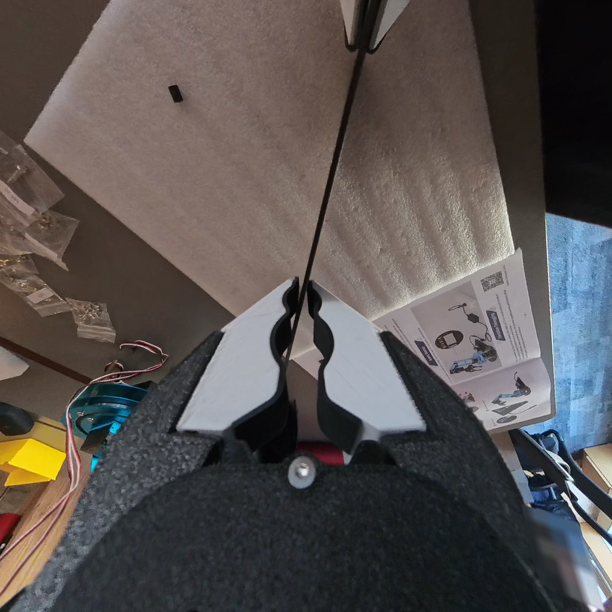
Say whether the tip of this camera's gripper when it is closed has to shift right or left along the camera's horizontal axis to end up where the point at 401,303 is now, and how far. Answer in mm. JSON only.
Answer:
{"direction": "right", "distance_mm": 109}

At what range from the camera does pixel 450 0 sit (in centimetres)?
14.7

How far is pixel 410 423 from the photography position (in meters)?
0.065

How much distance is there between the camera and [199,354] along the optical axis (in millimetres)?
85

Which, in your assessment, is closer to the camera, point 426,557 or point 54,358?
point 426,557

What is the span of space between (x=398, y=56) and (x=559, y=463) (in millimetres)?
1652

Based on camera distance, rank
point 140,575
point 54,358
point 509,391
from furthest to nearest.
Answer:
point 509,391
point 54,358
point 140,575

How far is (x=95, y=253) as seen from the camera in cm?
24.7

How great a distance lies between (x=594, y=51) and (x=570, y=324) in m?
2.511

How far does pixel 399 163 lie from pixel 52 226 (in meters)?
0.298

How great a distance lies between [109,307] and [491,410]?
592mm

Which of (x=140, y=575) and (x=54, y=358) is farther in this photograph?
(x=54, y=358)

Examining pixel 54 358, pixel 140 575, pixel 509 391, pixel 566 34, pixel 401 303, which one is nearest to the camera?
pixel 140 575

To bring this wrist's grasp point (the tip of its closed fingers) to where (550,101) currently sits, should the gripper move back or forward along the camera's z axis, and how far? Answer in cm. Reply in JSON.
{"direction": "forward", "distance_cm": 2.0}

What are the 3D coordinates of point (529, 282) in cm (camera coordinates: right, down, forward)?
(24.4, -2.5, 27.9)

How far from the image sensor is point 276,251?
24.7cm

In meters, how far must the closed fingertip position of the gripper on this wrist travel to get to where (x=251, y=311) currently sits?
0.054

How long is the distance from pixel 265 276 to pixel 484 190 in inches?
8.18

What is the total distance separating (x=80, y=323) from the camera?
0.995ft

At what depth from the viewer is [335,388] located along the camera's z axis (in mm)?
74

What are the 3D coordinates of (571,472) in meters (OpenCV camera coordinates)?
(2.125, 1.333, 2.051)

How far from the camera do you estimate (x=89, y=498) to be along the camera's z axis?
0.168 ft

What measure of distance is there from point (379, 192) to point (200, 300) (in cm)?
21.3

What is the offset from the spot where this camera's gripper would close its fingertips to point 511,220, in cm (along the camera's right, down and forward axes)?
(18.6, -6.4, 8.0)

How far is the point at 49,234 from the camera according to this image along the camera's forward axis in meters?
0.227

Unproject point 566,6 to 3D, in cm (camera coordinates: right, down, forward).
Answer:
(13.9, -16.0, 13.7)

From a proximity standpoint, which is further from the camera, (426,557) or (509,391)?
(509,391)
